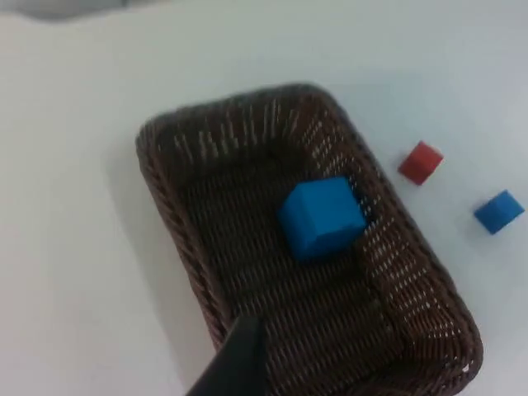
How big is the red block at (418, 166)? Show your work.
True size: about 3.8 cm
Endpoints: (409, 178), (432, 148)
Apparent size = sqrt((432 - 409)^2 + (178 - 148)^2) = 38 px
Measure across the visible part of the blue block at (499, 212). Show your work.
True size: about 2.9 cm
Endpoints: (490, 200), (507, 223)
Apparent size = sqrt((507 - 490)^2 + (223 - 200)^2) = 29 px
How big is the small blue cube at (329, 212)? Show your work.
True size: about 6.8 cm
Endpoints: (285, 230), (356, 202)
Apparent size = sqrt((356 - 285)^2 + (230 - 202)^2) = 76 px
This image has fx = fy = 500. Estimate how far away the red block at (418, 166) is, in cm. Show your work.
Distance from the camera = focal length * true size / apparent size = 500 * 3.8 / 38 = 50.0 cm
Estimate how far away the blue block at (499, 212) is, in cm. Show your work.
Distance from the camera = focal length * true size / apparent size = 500 * 2.9 / 29 = 50.0 cm
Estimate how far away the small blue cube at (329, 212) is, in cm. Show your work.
Distance from the camera = focal length * true size / apparent size = 500 * 6.8 / 76 = 44.7 cm
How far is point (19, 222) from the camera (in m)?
0.430
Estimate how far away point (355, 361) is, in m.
0.419
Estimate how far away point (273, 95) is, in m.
0.471
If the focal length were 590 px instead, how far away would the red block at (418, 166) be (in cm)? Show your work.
Distance from the camera = focal length * true size / apparent size = 590 * 3.8 / 38 = 59.0 cm
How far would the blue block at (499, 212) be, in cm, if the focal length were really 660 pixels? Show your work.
Distance from the camera = focal length * true size / apparent size = 660 * 2.9 / 29 = 66.0 cm
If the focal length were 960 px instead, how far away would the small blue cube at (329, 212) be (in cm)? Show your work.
Distance from the camera = focal length * true size / apparent size = 960 * 6.8 / 76 = 85.9 cm
